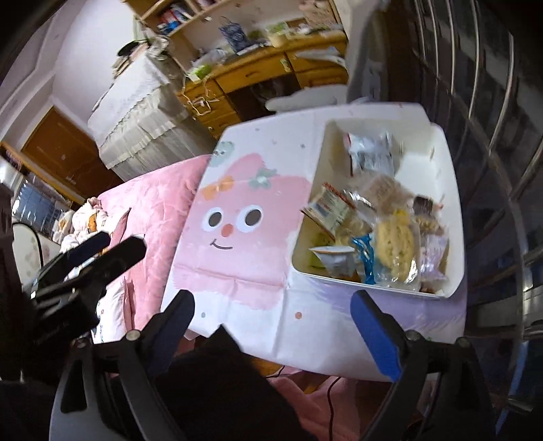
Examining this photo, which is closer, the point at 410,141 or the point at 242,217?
the point at 410,141

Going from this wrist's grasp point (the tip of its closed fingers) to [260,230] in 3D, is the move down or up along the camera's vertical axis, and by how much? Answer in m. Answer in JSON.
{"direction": "up", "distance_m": 0.044}

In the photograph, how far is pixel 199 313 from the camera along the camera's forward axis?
1.377 ft

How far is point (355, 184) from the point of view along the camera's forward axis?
33.4cm

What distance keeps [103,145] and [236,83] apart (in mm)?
1821

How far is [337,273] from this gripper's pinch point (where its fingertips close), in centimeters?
16.7

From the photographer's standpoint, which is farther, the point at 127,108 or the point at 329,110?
the point at 127,108

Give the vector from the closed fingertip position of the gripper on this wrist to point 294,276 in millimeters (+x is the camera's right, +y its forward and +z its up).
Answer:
(38, 240, -40)

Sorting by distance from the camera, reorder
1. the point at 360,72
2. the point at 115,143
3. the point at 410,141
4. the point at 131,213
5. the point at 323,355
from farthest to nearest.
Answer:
the point at 115,143
the point at 131,213
the point at 360,72
the point at 410,141
the point at 323,355

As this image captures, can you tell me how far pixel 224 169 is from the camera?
0.585 m

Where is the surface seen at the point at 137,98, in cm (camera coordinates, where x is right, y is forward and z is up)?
(-110.3, 116.0, 111.2)

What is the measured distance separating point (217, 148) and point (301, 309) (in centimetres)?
58.0

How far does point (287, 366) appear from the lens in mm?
310

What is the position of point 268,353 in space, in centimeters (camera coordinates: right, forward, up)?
(-0.6, 32.7, -21.4)

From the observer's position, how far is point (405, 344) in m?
0.063

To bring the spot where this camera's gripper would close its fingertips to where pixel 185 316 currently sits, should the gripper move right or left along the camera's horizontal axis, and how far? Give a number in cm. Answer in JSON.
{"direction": "left", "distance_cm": 4.7}

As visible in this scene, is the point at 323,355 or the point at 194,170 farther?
the point at 194,170

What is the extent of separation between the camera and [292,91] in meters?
1.384

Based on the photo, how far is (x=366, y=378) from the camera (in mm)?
248

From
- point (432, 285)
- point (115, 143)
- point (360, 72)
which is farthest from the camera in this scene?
point (115, 143)

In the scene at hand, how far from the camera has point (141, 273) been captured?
0.774m

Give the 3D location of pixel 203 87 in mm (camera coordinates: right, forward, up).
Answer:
(-459, 1078, 980)

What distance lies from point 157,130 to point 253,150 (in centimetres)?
134.2

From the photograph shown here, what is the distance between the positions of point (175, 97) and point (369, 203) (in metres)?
1.643

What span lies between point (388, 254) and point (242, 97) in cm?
155.6

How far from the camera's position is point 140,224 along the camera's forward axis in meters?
0.933

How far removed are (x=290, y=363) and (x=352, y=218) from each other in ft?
0.873
